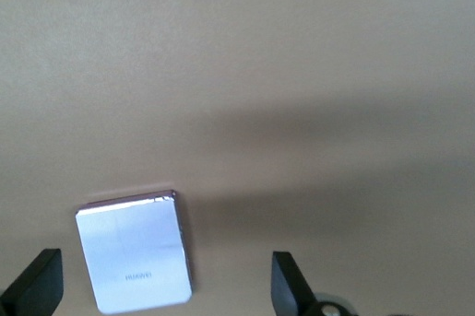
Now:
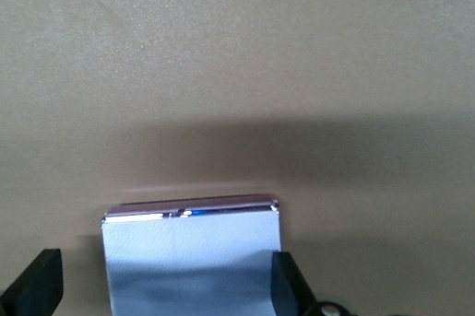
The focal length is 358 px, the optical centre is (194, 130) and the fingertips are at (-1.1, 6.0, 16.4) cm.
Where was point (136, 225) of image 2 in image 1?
[107, 213]
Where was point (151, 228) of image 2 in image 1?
[120, 215]
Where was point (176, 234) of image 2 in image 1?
[142, 218]
